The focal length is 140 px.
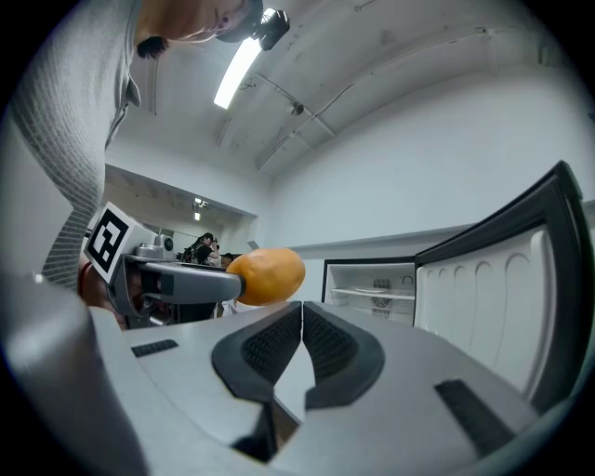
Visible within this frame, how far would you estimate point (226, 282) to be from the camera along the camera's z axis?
12.0 cm

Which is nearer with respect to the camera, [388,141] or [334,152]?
[388,141]

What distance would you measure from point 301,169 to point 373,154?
1248 mm

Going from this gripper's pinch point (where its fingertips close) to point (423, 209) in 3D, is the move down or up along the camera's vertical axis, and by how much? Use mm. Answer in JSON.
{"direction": "up", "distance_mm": 231}

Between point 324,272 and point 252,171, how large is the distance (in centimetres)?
265.6

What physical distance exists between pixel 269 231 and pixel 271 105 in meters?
1.98

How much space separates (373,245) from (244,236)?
97.92 inches

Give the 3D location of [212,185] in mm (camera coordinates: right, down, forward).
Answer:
(-1448, -826, 2066)

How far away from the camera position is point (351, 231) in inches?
49.34

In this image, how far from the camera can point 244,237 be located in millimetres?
2800

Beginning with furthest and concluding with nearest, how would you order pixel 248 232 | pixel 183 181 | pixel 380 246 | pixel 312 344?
pixel 248 232 > pixel 183 181 > pixel 380 246 > pixel 312 344

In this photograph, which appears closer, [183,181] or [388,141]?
[388,141]

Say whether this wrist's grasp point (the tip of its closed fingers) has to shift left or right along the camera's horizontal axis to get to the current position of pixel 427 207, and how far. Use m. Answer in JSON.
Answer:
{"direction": "right", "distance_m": 0.905}

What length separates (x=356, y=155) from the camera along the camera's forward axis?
4.562ft

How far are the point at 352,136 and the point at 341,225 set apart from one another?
118.3 cm

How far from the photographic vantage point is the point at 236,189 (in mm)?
2363

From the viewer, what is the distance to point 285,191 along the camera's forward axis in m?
2.41

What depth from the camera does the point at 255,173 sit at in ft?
8.67

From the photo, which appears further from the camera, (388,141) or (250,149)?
(250,149)

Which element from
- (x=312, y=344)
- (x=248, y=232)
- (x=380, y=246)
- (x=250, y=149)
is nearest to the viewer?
(x=312, y=344)

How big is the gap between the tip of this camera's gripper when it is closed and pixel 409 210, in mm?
1153

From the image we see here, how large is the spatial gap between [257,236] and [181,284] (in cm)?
253.2

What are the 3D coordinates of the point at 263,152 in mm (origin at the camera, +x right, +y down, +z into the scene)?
(-651, -1522, 2325)

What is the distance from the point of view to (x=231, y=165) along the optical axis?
2.31m

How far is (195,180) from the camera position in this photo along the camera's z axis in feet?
6.15

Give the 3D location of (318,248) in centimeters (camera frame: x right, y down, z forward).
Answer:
(22.5, 16.2, 161.5)

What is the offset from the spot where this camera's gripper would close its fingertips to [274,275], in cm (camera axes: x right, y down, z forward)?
(-1.8, -1.1, 3.5)
